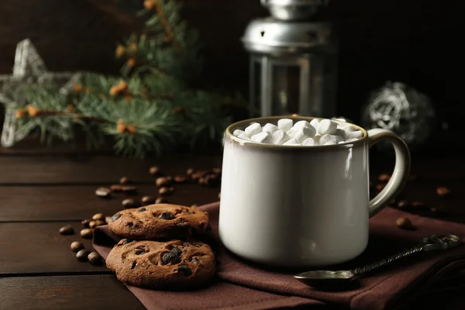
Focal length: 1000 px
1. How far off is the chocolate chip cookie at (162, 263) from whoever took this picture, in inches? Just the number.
23.4
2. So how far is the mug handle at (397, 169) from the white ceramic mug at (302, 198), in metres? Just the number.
0.088
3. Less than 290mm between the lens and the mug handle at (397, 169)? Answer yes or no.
no
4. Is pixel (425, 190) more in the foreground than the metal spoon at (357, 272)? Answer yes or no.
no
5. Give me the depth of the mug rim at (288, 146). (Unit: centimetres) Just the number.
58.7
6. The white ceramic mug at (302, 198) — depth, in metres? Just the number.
0.592
